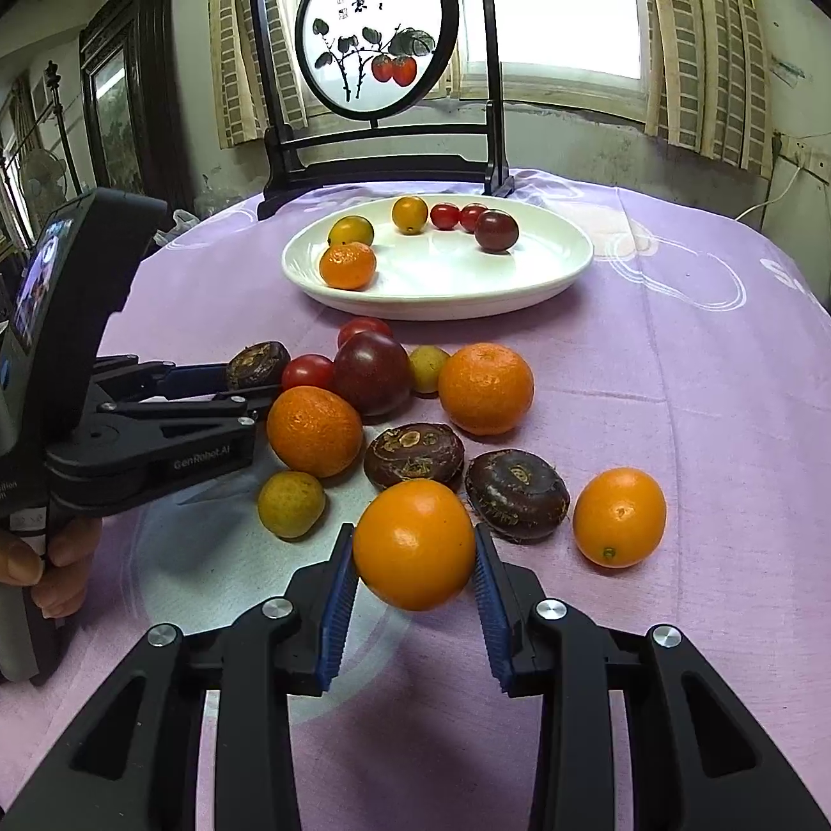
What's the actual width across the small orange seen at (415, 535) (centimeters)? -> 3.4 centimeters.
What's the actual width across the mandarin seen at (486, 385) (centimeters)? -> 4.4 centimeters.
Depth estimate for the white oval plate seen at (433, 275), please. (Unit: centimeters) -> 29.6 centimeters.
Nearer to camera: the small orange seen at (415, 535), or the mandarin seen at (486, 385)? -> The small orange.
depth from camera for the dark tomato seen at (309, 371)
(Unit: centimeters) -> 19.7 centimeters.
